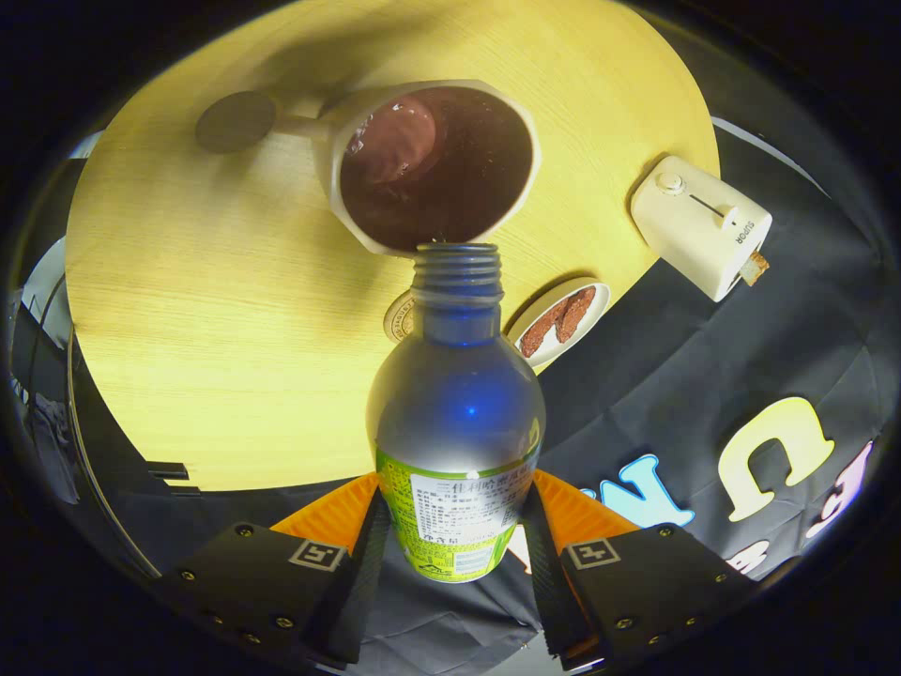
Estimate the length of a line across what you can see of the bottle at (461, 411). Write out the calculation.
Actual size: about 5.7 cm
Edge pixels: (371, 391), (542, 430)
Size in pixels = sqrt((542 - 371)^2 + (430 - 391)^2) = 175 px
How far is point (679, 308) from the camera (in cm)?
53.9
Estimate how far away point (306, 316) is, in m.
0.23
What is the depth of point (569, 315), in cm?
43.9
